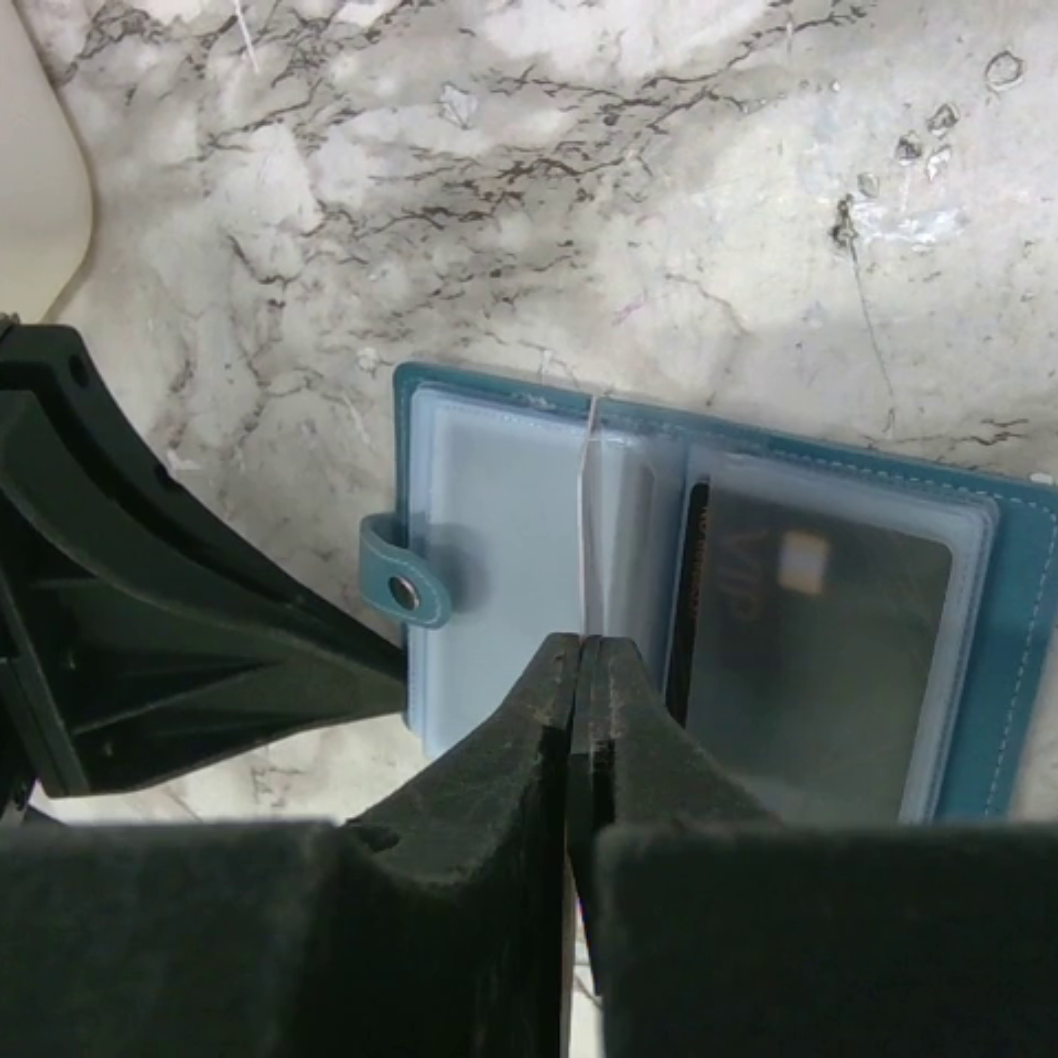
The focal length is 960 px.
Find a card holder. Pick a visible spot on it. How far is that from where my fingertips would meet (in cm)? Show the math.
Where the fingertips would meet: pixel (589, 653), depth ~ 14.9 cm
Card holder: pixel (862, 726), depth ~ 18.6 cm
Ahead = object depth - fingertip depth = 18.6 - 14.9 = 3.7 cm
Right of the fingertips ~ 5.2 cm
Down from the fingertips ~ 1.9 cm
Total distance = sqrt(ahead**2 + right**2 + down**2) = sqrt(3.7**2 + 5.2**2 + 1.9**2) = 6.7 cm
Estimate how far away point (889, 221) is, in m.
0.172
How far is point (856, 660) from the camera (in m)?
0.183
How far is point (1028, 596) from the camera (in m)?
0.169
